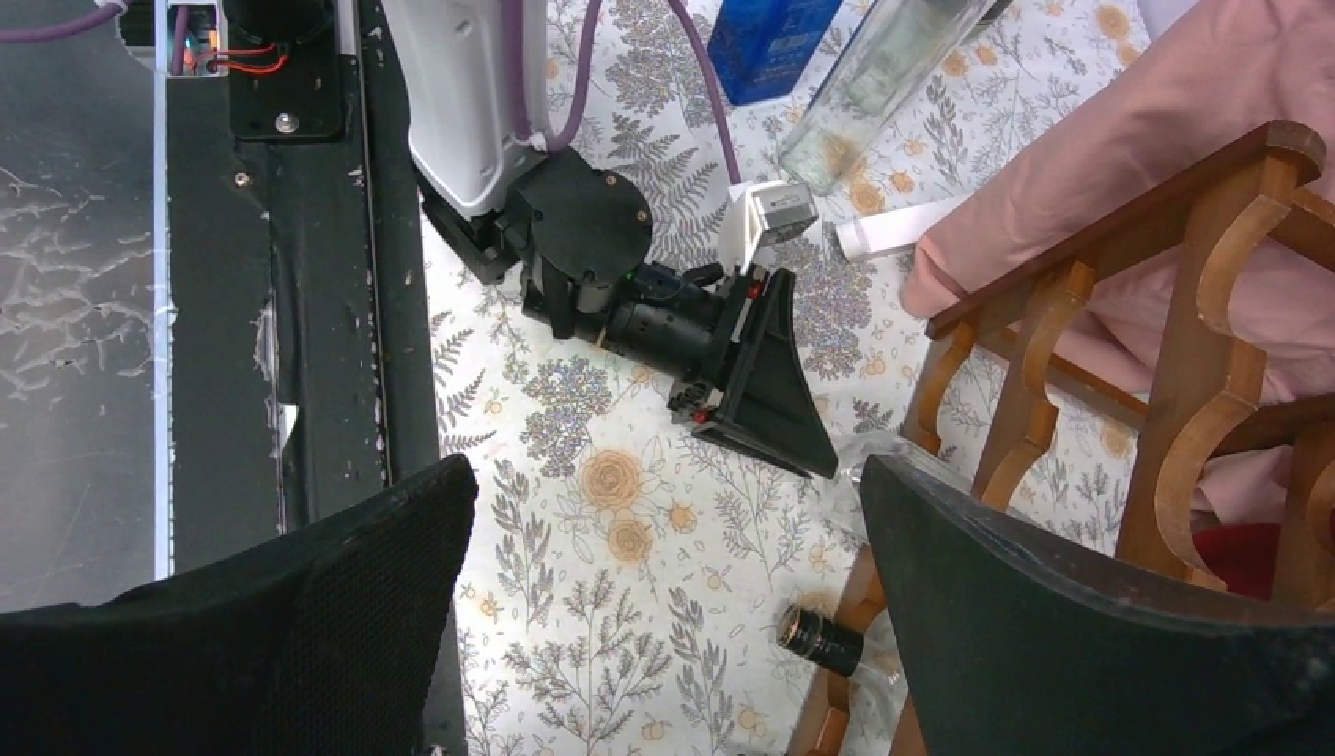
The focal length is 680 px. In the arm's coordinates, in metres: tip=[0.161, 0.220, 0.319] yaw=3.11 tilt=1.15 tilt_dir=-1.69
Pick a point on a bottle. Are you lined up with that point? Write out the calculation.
Bottle: pixel (822, 156)
Going straight down, the gripper lands at: (579, 536)
Offset right in the picture ≈ 0.171 m
Offset up in the picture ≈ 0.283 m
Picture right, in the arm's axes = (cos(yaw), sin(yaw)) = (cos(3.11), sin(3.11)) = (-1.000, 0.032)
Picture up, in the arm's axes = (-sin(yaw), cos(yaw)) = (-0.032, -1.000)
Move = offset right × picture right + offset up × picture up = 0.171 × (-1.000, 0.032) + 0.283 × (-0.032, -1.000) = (-0.180, -0.278) m
Goal = tip + move = (0.161, 0.220) + (-0.180, -0.278) = (-0.019, -0.058) m
Distance to move = √((-0.180)² + (-0.278)²) = 0.331 m
Lined up (within 0.02 m)? 0.331 ≥ 0.02, so no
